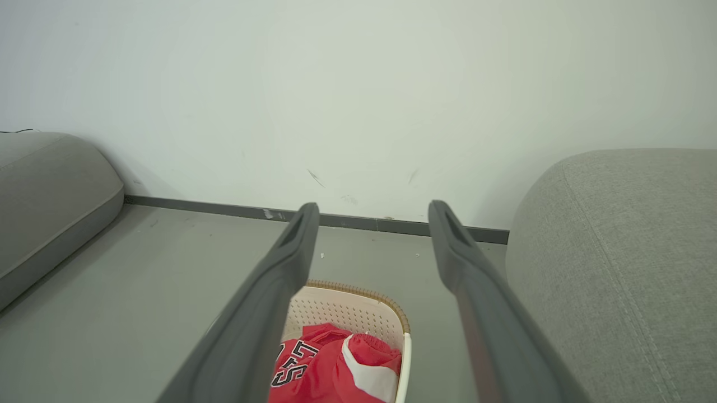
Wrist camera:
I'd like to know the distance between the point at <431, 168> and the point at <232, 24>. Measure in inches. 19.0 in
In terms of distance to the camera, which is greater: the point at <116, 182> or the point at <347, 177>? The point at <116, 182>
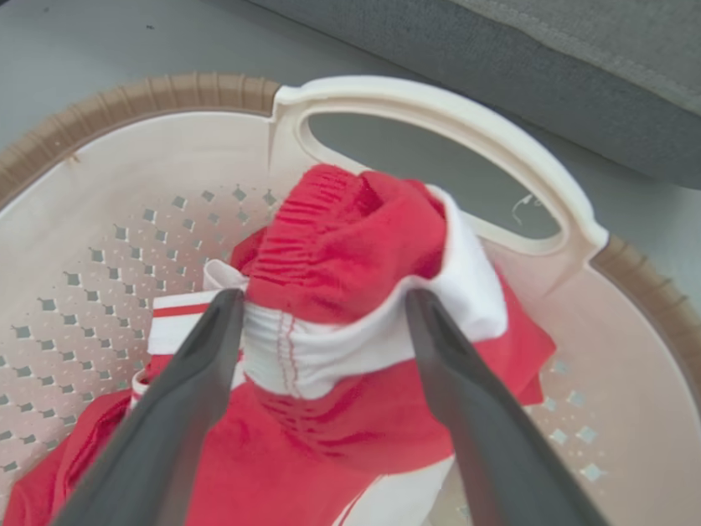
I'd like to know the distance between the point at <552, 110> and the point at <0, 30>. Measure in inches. 17.5 in
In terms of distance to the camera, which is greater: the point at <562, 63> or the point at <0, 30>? The point at <0, 30>
